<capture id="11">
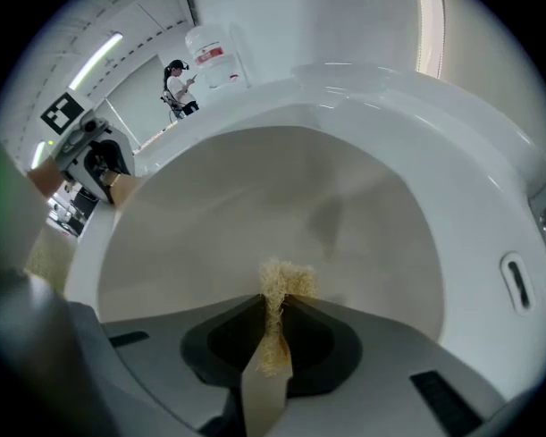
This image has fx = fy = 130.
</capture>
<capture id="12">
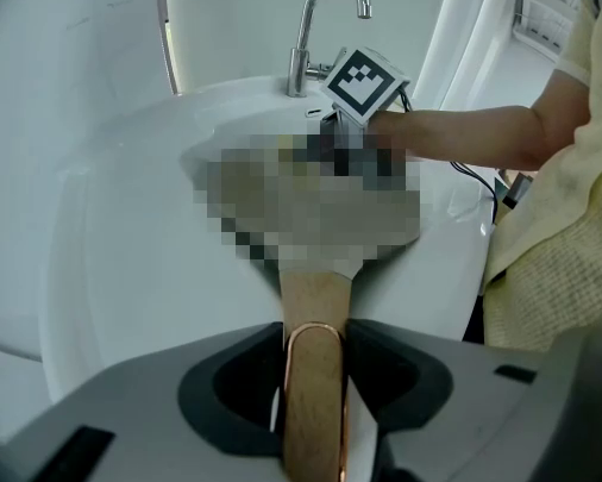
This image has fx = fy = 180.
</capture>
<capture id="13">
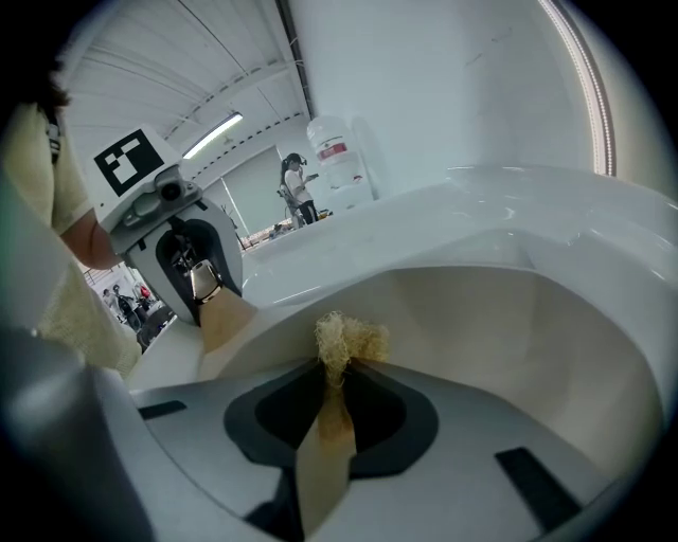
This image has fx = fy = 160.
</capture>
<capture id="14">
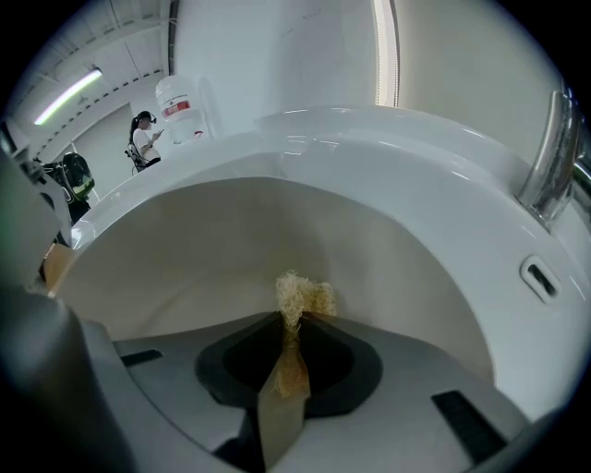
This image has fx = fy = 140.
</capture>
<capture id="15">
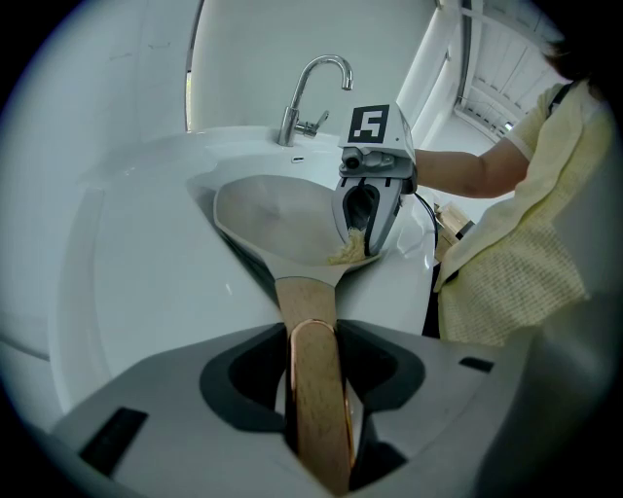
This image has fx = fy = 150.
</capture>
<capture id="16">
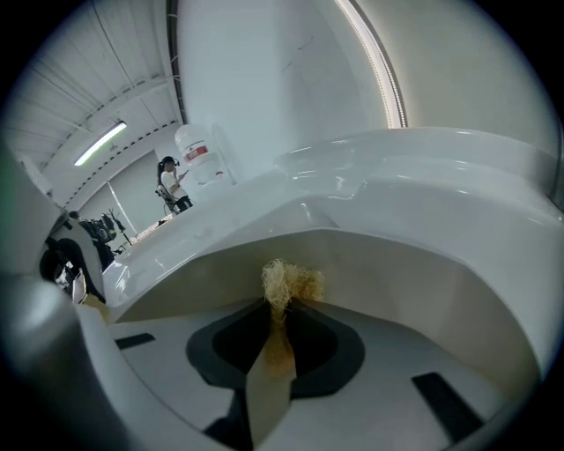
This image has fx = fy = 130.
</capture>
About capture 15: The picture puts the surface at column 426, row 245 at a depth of 21.5 cm.
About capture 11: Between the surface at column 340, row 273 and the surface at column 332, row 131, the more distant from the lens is the surface at column 332, row 131.
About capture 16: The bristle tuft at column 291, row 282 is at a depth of 10.8 cm.
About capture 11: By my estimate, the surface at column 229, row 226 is 17.3 cm from the camera.
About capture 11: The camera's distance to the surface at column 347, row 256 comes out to 12.8 cm.
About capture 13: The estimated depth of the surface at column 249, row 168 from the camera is 267.4 cm.
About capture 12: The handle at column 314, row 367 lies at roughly 8.0 cm from the camera.
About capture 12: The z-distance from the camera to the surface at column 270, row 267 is 14.0 cm.
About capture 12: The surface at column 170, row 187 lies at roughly 18.7 cm from the camera.
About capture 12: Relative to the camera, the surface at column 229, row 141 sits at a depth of 27.0 cm.
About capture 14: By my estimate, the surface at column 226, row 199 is 12.3 cm from the camera.
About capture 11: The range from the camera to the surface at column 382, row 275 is 10.9 cm.
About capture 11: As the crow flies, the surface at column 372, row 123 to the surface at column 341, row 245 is 13.2 cm.
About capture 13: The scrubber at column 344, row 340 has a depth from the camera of 10.6 cm.
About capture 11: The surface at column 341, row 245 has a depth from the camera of 13.2 cm.
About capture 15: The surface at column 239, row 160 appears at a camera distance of 26.9 cm.
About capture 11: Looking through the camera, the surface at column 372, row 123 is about 10.5 cm away.
